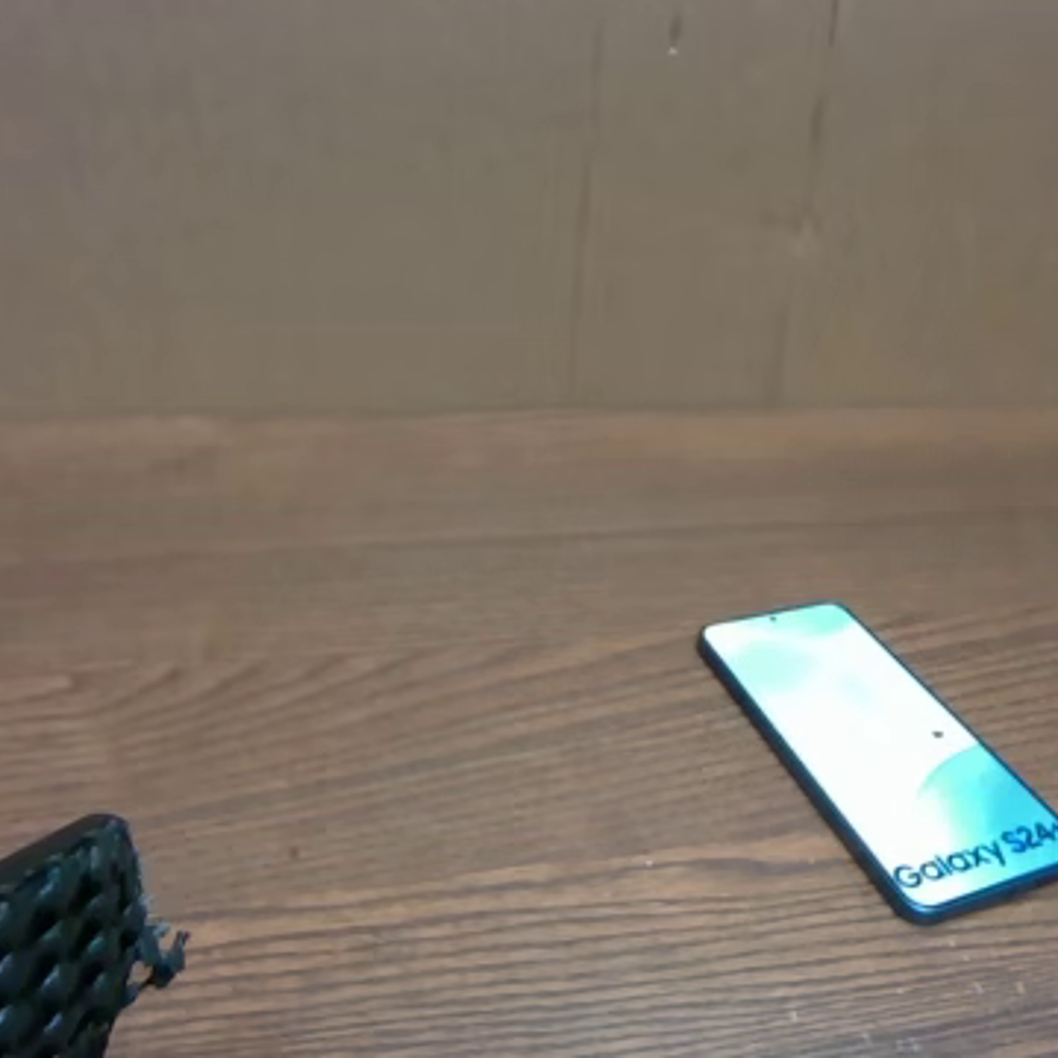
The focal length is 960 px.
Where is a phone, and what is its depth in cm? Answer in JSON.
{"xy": [956, 839], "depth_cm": 32.2}
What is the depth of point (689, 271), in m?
0.617
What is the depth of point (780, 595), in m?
0.461
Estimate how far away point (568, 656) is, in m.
0.405
